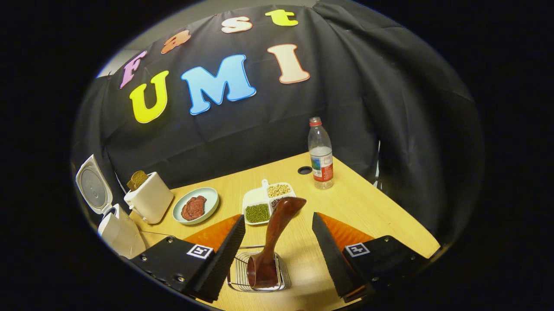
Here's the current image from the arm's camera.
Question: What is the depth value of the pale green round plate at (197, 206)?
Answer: 39.5 centimeters

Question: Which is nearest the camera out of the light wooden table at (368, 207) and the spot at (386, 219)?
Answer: the spot at (386, 219)

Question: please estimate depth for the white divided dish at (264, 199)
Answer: 39.4 centimeters

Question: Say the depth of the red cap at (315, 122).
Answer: 31.9 centimeters

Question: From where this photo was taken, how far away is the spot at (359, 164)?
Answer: 65.6 centimeters

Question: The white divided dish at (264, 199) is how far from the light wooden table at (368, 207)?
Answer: 28.9 centimeters

